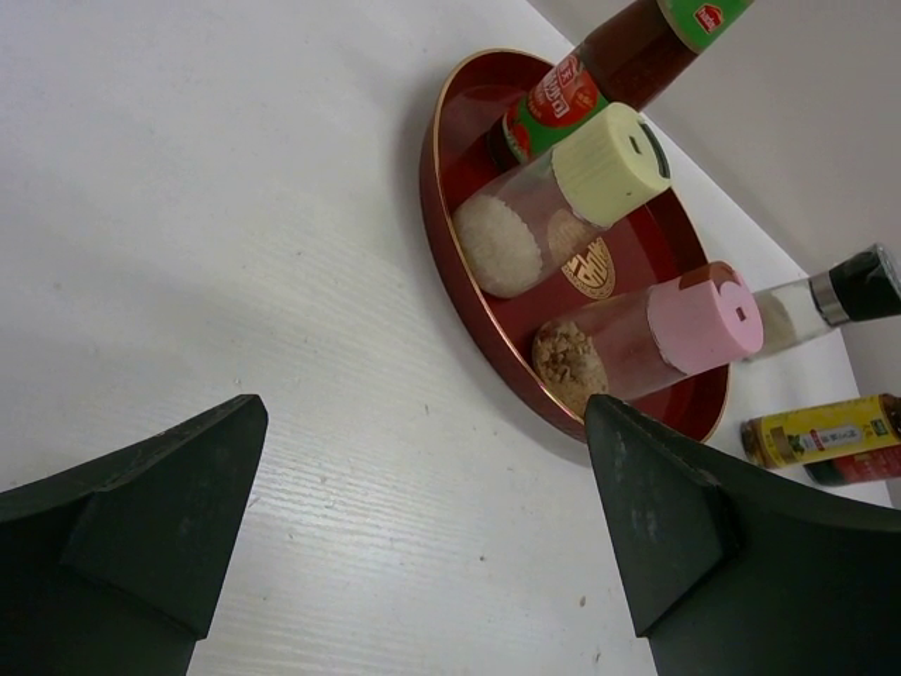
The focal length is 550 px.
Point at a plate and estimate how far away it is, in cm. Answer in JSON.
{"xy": [652, 245], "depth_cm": 47.3}
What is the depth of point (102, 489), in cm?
8.3
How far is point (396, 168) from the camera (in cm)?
30.9
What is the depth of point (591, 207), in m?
0.25
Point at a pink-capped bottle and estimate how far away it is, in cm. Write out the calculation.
Pixel: (629, 345)
Opposite edges: (631, 293), (663, 388)
Span in pixels = sqrt((663 - 631)^2 + (388 - 293)^2) = 100 px
Physical span: about 5.2 cm
Depth = focal length * physical span / span in pixels = 550 * 5.2 / 100 = 28.6 cm
